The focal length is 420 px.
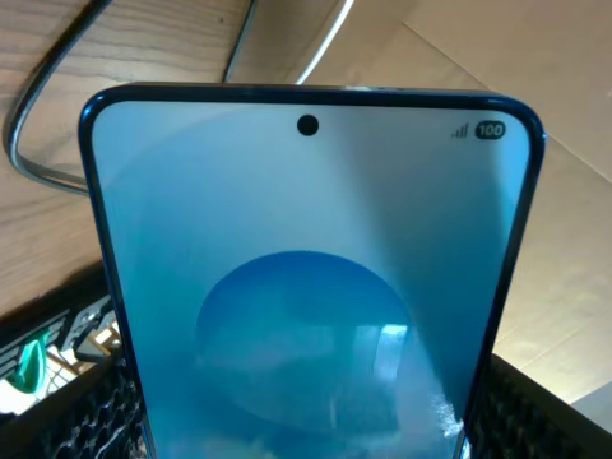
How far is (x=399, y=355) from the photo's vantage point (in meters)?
0.082

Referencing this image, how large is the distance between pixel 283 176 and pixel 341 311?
28 mm

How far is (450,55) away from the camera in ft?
2.556

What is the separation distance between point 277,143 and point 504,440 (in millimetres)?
70

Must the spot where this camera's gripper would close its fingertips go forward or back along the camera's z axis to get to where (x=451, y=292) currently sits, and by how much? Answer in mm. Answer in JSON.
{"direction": "back", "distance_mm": 18}

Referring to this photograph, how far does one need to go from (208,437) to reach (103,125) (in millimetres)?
70

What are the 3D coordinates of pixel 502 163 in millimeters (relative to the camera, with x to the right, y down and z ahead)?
(32, -11, 66)

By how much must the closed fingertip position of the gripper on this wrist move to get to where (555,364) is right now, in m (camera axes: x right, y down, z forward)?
(0.534, 0.254, 0.781)

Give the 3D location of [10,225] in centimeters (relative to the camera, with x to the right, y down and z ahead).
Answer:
(-17.8, -0.3, 24.8)

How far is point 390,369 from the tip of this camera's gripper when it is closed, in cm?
2.2

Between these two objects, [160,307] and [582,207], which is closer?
[160,307]

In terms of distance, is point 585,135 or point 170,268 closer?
point 170,268

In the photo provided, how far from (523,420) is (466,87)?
82.2 centimetres

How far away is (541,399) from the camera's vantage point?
0.232 ft

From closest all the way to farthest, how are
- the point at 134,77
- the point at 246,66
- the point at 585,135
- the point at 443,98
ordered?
the point at 443,98
the point at 134,77
the point at 246,66
the point at 585,135

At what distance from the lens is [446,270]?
0.075 m

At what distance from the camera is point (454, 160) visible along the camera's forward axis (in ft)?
0.218

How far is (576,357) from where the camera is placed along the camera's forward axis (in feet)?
2.800

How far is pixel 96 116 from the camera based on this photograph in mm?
66

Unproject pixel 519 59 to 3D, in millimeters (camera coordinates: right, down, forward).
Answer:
(385, -307, 740)

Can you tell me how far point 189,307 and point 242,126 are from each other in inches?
1.43

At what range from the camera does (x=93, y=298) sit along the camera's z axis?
1.251 feet

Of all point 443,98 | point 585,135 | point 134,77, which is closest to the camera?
point 443,98

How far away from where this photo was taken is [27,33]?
17.2 centimetres

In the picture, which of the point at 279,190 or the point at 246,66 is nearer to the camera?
the point at 279,190

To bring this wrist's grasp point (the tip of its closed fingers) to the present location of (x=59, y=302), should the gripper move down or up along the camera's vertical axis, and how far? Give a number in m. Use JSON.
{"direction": "down", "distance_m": 0.029}

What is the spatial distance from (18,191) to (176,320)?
210mm
